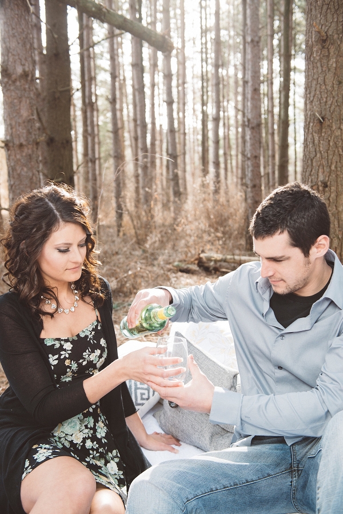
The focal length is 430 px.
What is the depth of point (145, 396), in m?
3.082
